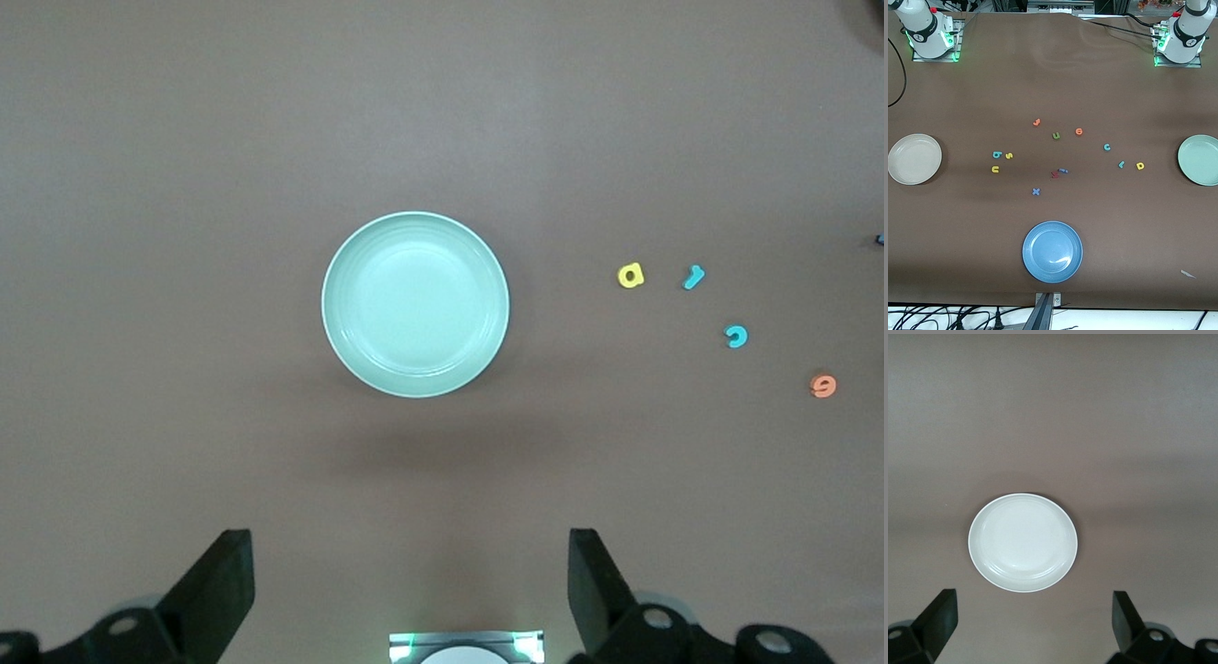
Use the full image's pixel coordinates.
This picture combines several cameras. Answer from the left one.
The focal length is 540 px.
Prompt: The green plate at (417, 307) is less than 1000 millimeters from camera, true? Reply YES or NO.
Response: YES

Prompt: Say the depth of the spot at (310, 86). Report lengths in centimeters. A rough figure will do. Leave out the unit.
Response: 55

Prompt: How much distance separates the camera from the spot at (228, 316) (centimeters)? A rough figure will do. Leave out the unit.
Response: 60

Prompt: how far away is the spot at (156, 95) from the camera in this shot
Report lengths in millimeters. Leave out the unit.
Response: 553

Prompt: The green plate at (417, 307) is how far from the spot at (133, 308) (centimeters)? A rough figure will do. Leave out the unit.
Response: 32

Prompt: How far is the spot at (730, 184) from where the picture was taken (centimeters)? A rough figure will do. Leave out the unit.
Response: 56

